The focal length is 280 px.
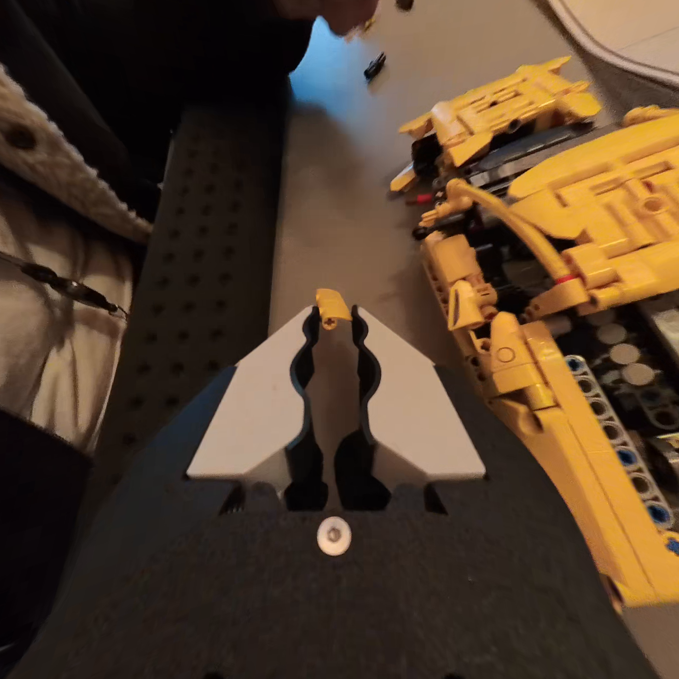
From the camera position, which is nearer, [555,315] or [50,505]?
[555,315]

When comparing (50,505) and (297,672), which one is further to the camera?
(50,505)

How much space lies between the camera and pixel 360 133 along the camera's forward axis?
0.236 meters

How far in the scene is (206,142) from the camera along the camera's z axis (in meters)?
0.248

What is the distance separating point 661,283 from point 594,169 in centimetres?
4.7

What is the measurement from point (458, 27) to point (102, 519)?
385mm

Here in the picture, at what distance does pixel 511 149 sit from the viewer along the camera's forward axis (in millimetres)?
143

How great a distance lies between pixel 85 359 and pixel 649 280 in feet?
1.111

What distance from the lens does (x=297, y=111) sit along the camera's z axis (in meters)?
0.269

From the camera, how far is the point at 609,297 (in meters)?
0.088

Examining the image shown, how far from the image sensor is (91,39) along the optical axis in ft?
0.834

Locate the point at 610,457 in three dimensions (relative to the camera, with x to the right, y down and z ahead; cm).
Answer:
(8.6, 3.7, 9.0)

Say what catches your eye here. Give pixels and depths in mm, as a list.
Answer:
- grey table [330, 205]: 220 mm
- black perforated strip [213, 257]: 205 mm
- black pin [375, 68]: 248 mm
- model [551, 294]: 99 mm

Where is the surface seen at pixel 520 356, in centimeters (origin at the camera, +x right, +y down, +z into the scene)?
(6.8, 0.6, 10.7)

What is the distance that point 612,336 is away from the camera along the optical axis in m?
0.107

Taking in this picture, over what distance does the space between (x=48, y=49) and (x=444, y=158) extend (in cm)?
31.1

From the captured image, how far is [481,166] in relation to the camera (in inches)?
5.69

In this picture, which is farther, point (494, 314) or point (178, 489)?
point (494, 314)
